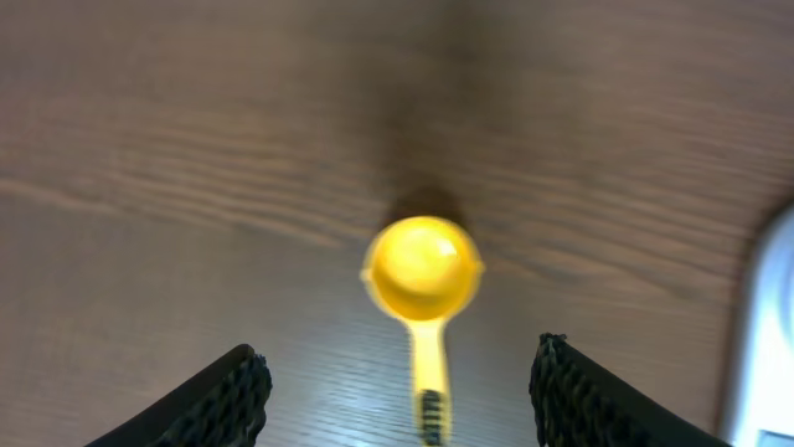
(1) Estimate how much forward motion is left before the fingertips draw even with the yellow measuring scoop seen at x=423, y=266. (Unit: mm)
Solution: ~150 mm
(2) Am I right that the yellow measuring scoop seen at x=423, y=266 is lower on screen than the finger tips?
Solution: No
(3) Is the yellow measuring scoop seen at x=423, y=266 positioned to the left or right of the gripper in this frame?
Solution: Right
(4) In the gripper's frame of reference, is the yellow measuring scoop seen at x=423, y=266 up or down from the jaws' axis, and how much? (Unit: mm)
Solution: Down by 67 mm
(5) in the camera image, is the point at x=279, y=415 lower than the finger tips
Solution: Yes
